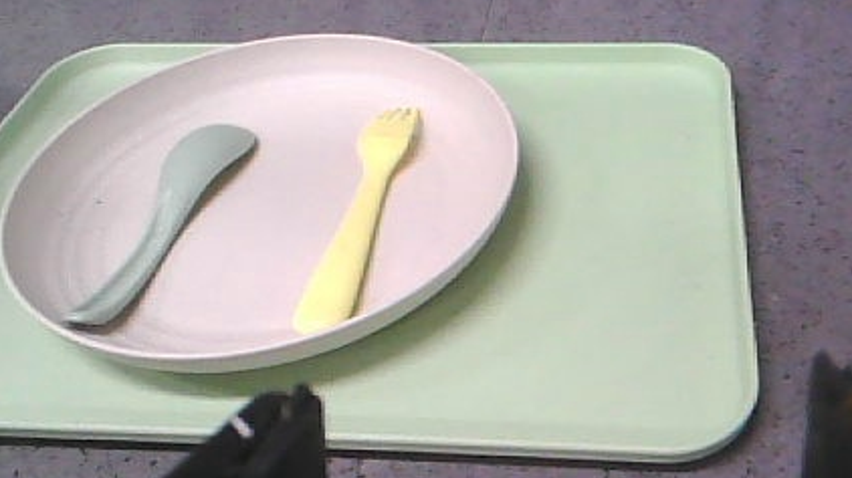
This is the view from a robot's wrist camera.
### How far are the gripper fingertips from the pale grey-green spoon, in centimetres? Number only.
39.7

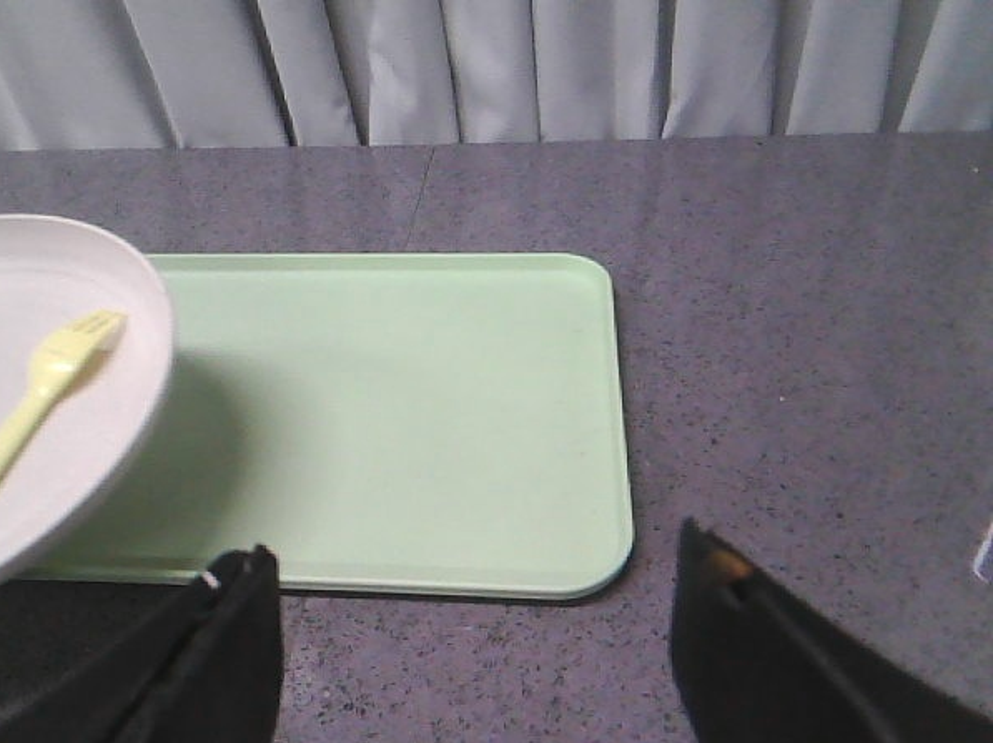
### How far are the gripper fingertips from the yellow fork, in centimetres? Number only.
32.3

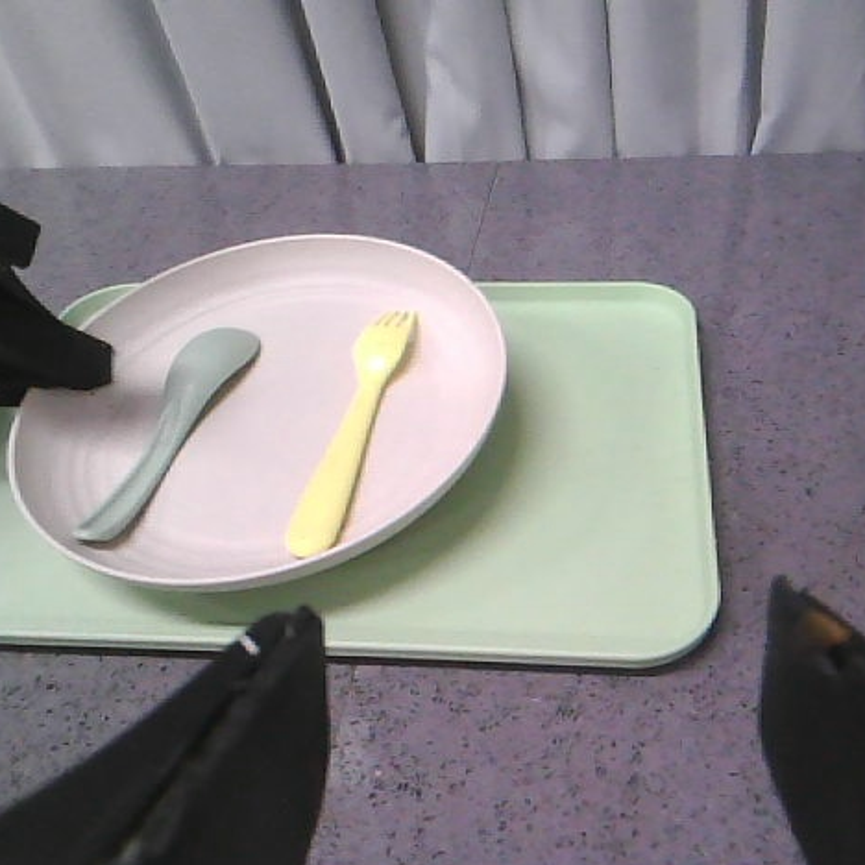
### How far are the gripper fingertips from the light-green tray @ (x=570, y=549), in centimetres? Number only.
27.7

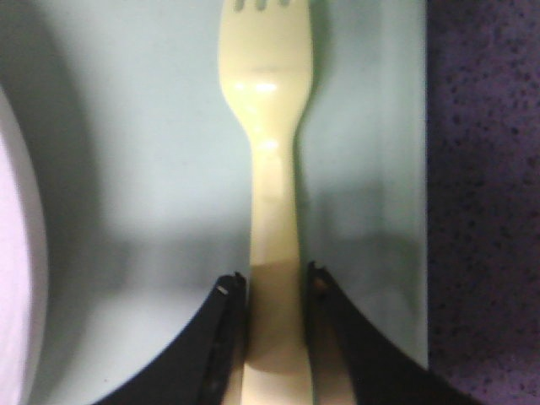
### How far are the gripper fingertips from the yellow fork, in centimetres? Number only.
7.4

